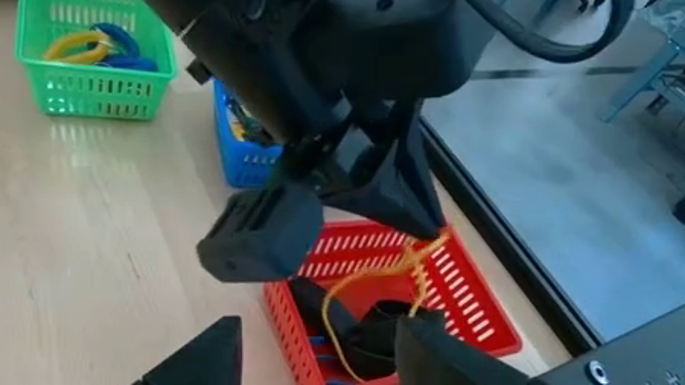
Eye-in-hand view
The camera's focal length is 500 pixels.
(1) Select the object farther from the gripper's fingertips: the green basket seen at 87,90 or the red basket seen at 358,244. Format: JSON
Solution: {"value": "green basket"}
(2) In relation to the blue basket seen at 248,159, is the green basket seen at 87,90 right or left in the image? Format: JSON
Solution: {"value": "left"}
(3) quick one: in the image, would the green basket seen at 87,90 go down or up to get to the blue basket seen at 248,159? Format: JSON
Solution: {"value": "down"}
